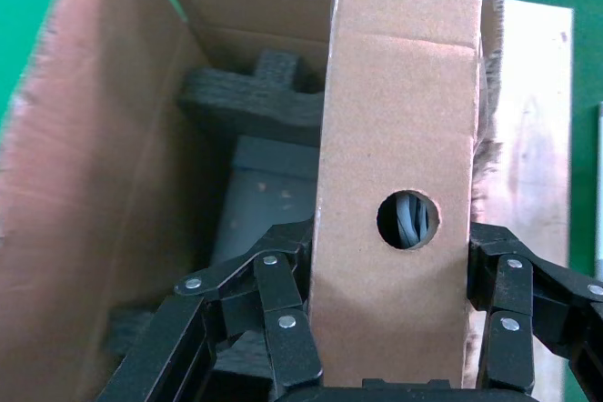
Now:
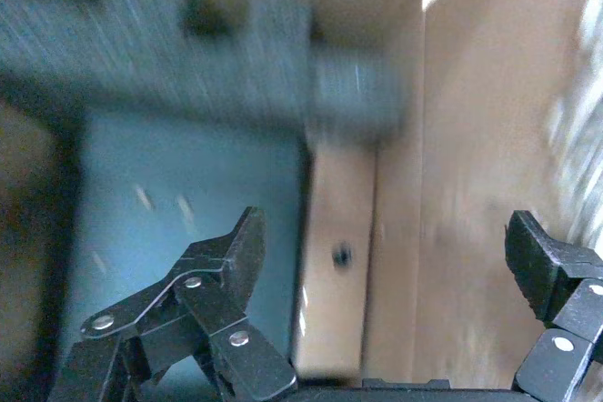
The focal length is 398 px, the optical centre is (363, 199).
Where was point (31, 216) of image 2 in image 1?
[192, 175]
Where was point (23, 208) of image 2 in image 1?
[189, 170]
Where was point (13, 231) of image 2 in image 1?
[183, 182]
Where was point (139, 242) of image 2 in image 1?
[248, 199]
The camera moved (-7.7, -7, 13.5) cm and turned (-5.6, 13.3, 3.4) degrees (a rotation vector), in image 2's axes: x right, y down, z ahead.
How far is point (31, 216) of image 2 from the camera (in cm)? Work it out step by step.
Match in image 1: (192, 175)
Lens distortion: small
With the camera's turn undone = (192, 175) rotated by (5.6, -13.3, -3.4) degrees = (63, 144)
Disparity in y = 144 − 216 = -72 px
Pixels from centre = 144 − 199 = -55 px
Depth = (focal length × move down − pixels from centre × move ahead) ÷ disparity = (398 × (-7) − (-55) × 13.5) ÷ (-72) = (-2786 − (-742.5)) ÷ (-72) = -2043.5 ÷ (-72) = 28.4 cm
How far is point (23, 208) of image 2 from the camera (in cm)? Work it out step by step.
Match in image 1: (189, 170)
Lens distortion: small
With the camera's turn undone = (189, 170) rotated by (5.6, -13.3, -3.4) degrees = (58, 138)
Disparity in y = 138 − 208 = -70 px
Pixels from centre = 138 − 199 = -61 px
Depth = (focal length × move down − pixels from centre × move ahead) ÷ disparity = (398 × (-7) − (-61) × 13.5) ÷ (-70) = (-2786 − (-823.5)) ÷ (-70) = -1962.5 ÷ (-70) = 28.0 cm
